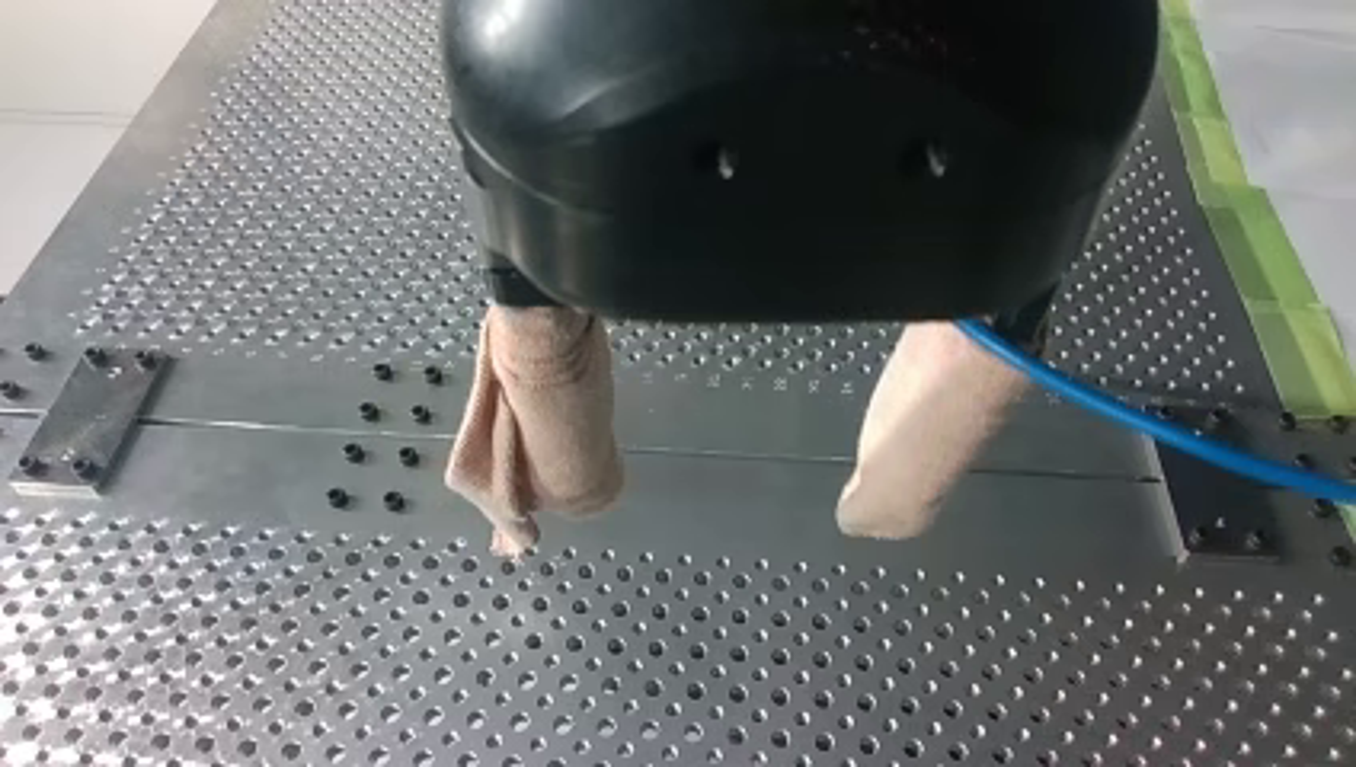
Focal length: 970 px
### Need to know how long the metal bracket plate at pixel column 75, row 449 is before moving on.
Around 0.098 m, longest side.

